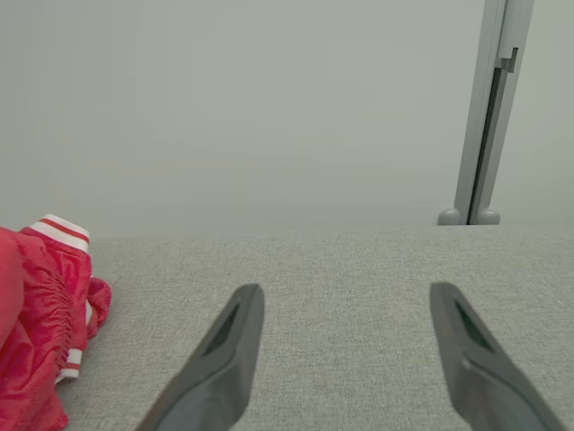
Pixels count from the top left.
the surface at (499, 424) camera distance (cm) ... 6.2
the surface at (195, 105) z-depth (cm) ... 70.1
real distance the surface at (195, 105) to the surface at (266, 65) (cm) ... 12.9
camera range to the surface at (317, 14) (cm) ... 63.0
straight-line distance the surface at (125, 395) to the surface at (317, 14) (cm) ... 56.6
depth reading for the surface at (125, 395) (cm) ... 23.9
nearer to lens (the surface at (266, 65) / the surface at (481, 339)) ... surface at (481, 339)
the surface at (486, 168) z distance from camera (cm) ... 70.3
